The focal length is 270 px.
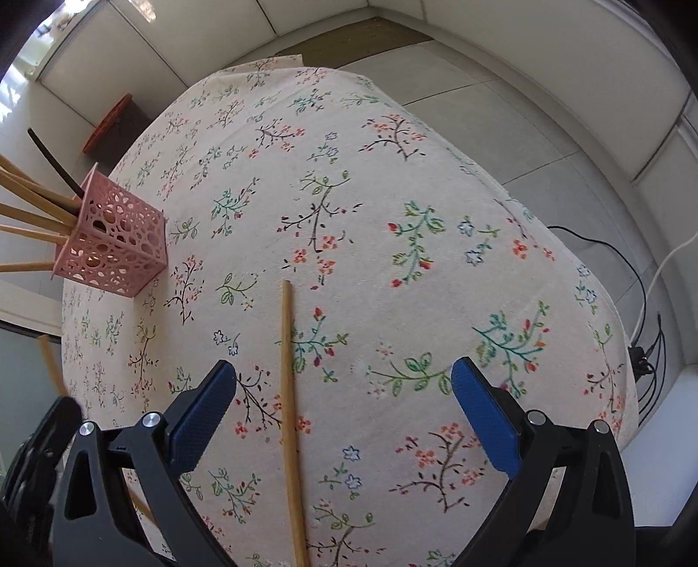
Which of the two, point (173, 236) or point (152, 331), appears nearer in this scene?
point (152, 331)

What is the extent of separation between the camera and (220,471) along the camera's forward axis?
14.2cm

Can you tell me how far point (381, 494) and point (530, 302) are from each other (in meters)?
0.13

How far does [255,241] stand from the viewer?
0.585ft

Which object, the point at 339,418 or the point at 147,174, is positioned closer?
the point at 339,418

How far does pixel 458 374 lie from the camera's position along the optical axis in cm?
10.4

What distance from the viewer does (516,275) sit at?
12.6 centimetres

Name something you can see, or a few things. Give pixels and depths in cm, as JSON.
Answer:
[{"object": "floral cloth-covered table", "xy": [393, 183], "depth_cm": 16.1}]

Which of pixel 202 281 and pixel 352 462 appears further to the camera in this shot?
pixel 202 281

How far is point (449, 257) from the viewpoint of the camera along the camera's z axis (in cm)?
14.0

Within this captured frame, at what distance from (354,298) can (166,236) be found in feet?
0.65

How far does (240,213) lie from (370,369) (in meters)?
0.15

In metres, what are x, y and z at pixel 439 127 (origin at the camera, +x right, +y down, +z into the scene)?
(0.199, -0.338, 0.466)

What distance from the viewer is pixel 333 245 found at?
0.16m

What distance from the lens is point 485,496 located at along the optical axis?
0.10m

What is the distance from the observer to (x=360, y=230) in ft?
0.52

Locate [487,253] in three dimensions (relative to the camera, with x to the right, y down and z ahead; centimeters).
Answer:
(7.9, -1.9, 13.4)

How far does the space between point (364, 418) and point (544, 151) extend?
0.60 metres
